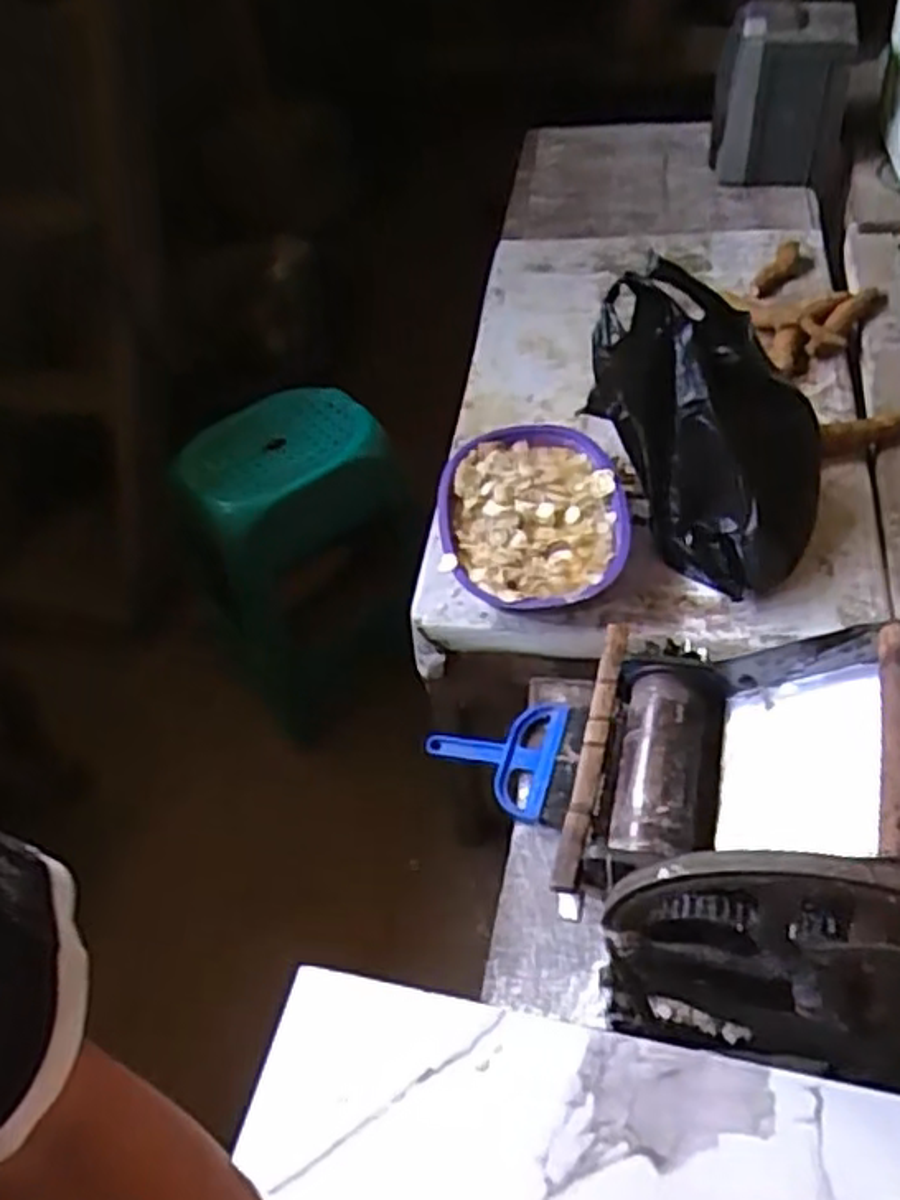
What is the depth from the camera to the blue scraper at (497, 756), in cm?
95.1
